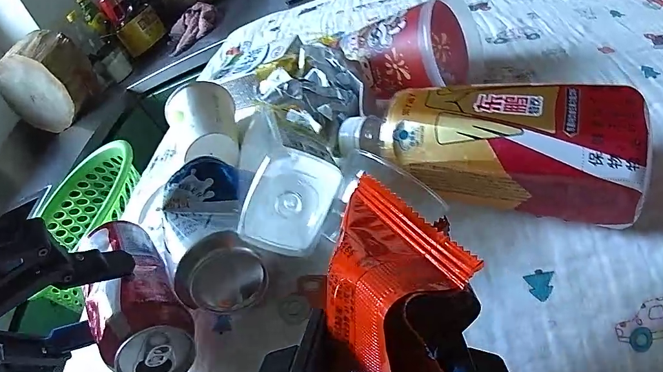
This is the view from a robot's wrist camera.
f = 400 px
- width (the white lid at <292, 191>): 4.3 centimetres
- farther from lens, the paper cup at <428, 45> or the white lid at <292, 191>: the paper cup
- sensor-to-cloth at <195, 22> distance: 75.4 centimetres
